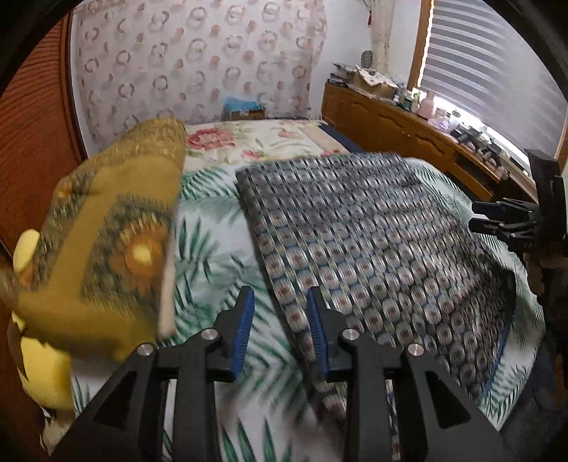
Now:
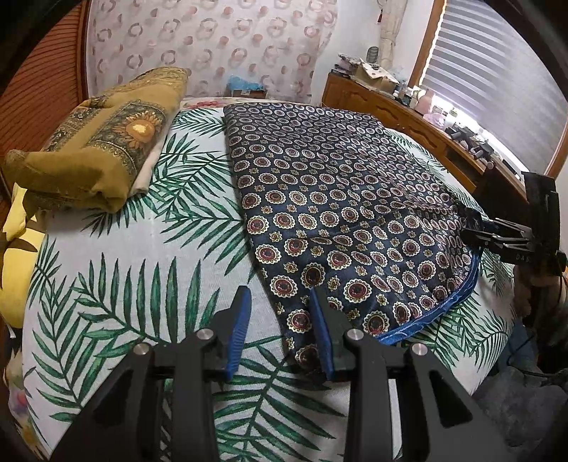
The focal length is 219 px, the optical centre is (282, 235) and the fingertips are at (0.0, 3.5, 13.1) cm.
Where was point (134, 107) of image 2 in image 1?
[127, 212]
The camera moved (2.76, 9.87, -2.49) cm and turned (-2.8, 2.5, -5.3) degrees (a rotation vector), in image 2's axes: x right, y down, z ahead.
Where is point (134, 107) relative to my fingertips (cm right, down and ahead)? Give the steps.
In image 1: (127, 212)
Lens distortion: too large to triangulate
Depth ~ 16.4 cm
Right of the camera ~ -16.0 cm
Down from the camera ~ -13.8 cm
Offset = (right, down, depth) - fingertips = (-16.0, -13.8, 16.4) - (0.0, 3.5, 13.1) = (-16.0, -17.3, 3.3) cm
Between the fingers? no
